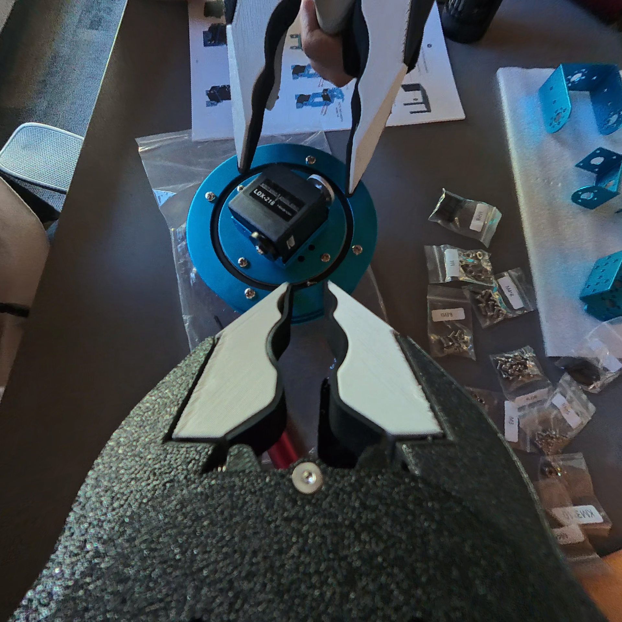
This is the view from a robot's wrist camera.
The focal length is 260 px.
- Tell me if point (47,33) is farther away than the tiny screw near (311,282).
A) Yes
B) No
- A) Yes
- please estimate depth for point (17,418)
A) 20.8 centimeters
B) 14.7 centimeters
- A) 20.8 centimeters
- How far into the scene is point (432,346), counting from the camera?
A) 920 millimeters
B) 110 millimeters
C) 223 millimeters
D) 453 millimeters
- C) 223 millimeters
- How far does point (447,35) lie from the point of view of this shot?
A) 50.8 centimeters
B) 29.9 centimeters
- B) 29.9 centimeters
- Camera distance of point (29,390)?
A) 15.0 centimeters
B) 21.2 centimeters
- B) 21.2 centimeters
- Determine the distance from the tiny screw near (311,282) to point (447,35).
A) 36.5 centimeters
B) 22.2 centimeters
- A) 36.5 centimeters
